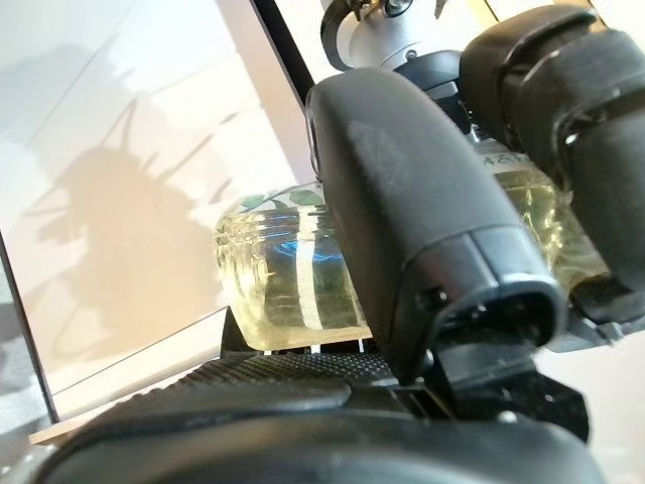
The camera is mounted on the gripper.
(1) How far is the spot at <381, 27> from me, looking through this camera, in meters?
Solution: About 0.144 m
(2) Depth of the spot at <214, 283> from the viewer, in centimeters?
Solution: About 40.2 cm
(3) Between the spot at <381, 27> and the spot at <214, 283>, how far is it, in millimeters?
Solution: About 345 mm
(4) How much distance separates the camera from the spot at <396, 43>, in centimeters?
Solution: About 14.1 cm
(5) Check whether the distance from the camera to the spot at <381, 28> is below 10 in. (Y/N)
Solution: Y
